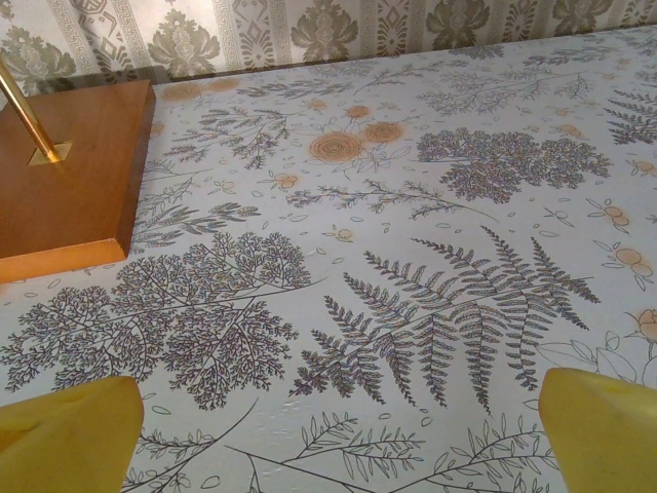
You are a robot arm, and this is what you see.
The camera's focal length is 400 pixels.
Along the viewing axis, pixel (97, 270) lies beyond pixel (151, 463) by 72 mm.
From the viewpoint of this photo, pixel (625, 375) is 171 mm away.
The distance between the lens and pixel (166, 423) is 167 mm.
In the real scene, pixel (97, 270) and pixel (625, 375) are separated by 272 mm, point to point.
Measured in 3D, the distance from pixel (384, 248) to pixel (166, 423) is 139 mm.
From the lens, pixel (191, 260) is about 230 mm away.
